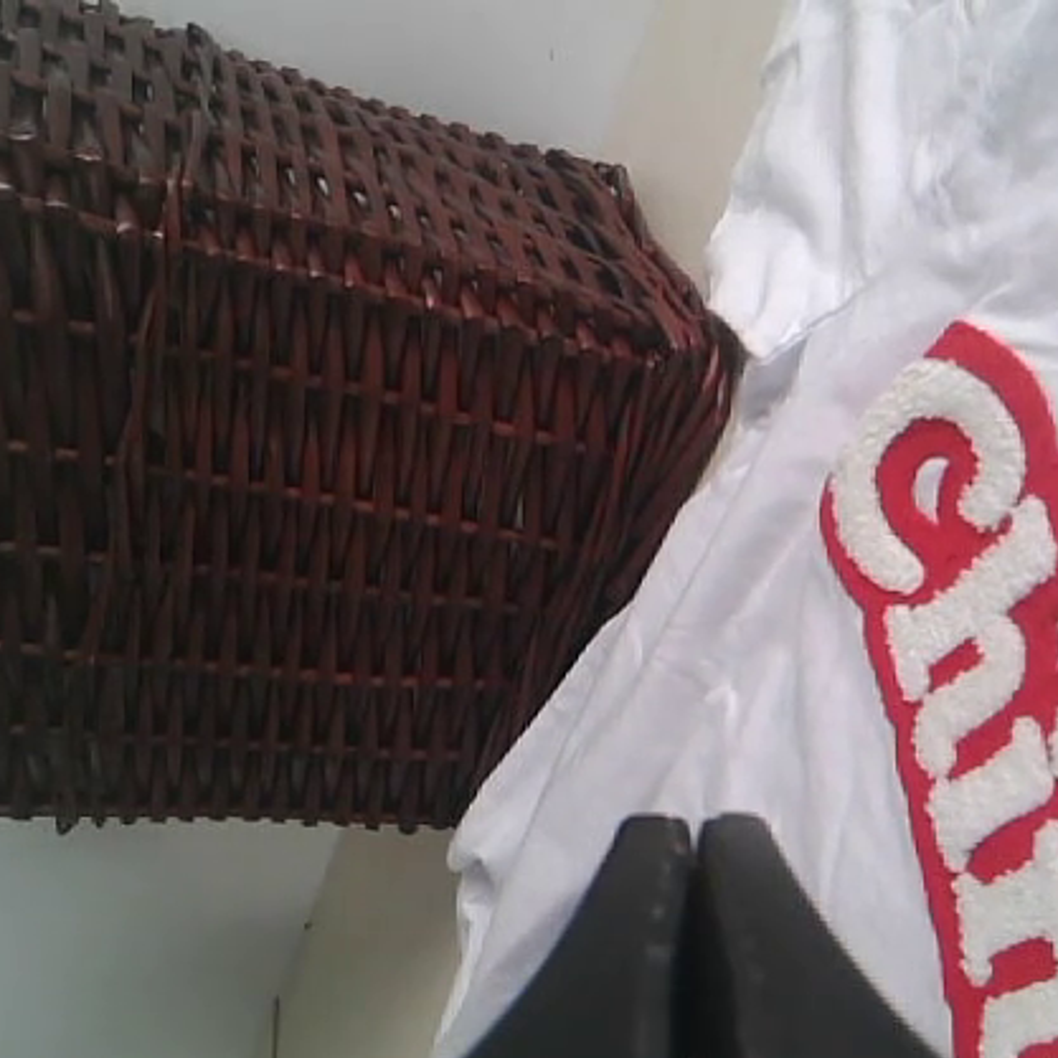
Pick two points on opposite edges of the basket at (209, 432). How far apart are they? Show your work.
Actual span ~ 32.1 cm
Opposite edges: (309, 79), (309, 823)
Apparent span = 823 - 79 = 744 px
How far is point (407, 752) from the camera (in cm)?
53.8
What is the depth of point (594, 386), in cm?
46.9
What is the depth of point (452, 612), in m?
0.507
